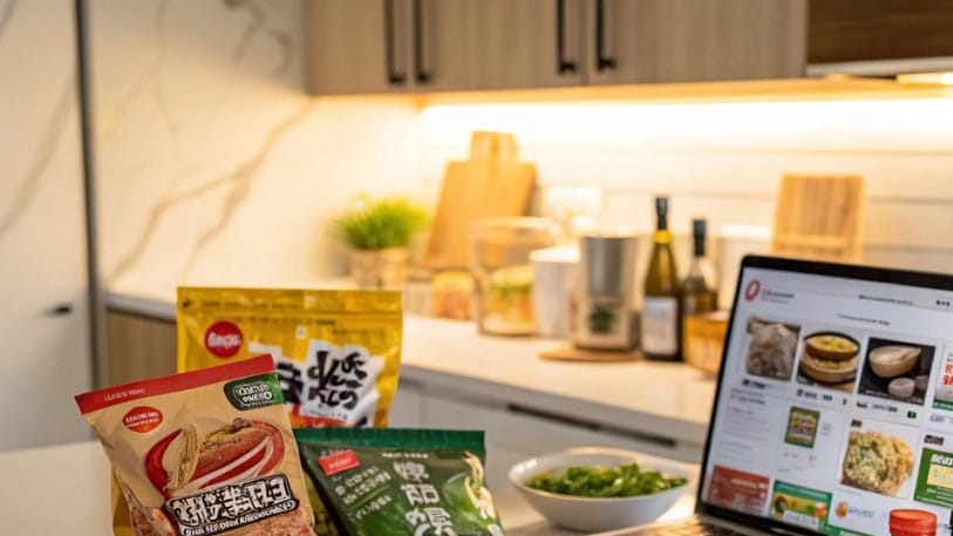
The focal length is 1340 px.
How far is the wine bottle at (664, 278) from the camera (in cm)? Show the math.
Edges: (662, 195), (661, 361)
Actual span: about 37.9 cm
Span in pixels = sqrt((662 - 661)^2 + (361 - 195)^2) = 166 px
Distance = focal length * actual span / span in pixels = 1340 * 37.9 / 166 = 305.9 cm
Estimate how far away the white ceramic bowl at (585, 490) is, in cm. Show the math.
Edges: (508, 479), (689, 480)
Actual span: about 20.7 cm
Span in pixels = sqrt((689 - 508)^2 + (480 - 479)^2) = 181 px
Distance = focal length * actual span / span in pixels = 1340 * 20.7 / 181 = 153.2 cm
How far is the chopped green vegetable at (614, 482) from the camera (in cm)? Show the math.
Edges: (525, 486), (682, 476)
Actual span: about 18.6 cm
Span in pixels = sqrt((682 - 525)^2 + (486 - 476)^2) = 157 px
Distance = focal length * actual span / span in pixels = 1340 * 18.6 / 157 = 158.8 cm
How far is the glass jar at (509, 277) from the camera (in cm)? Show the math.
Edges: (514, 218), (514, 336)
Actual span: about 30.0 cm
Span in pixels = 336 - 218 = 118 px
Distance = focal length * actual span / span in pixels = 1340 * 30.0 / 118 = 340.7 cm
